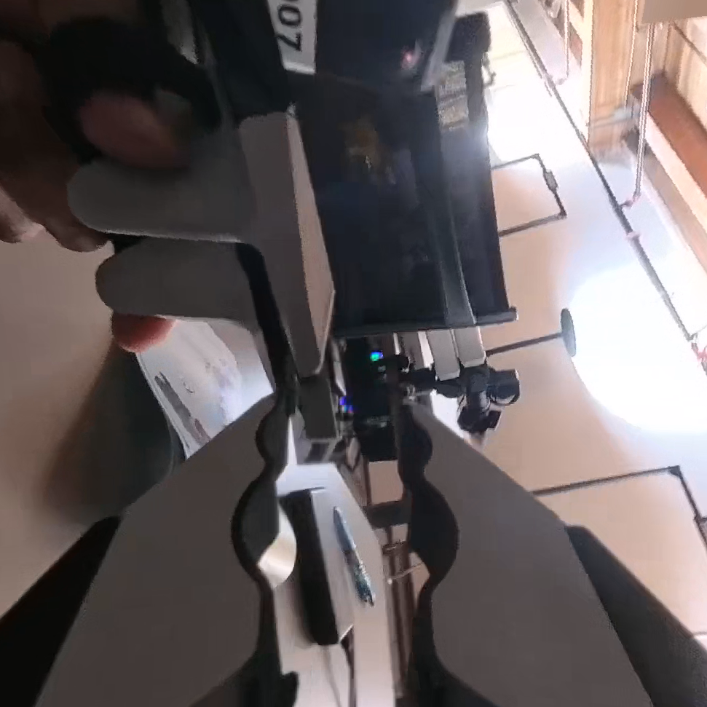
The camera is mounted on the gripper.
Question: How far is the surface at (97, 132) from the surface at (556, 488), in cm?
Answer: 409.2 centimeters.

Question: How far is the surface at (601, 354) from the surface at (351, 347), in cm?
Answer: 380.3 centimeters.

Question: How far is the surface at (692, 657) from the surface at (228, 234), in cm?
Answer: 13.1 centimeters.

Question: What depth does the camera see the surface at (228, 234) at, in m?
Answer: 0.155 meters.

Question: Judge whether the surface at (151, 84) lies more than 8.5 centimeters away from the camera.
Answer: Yep.

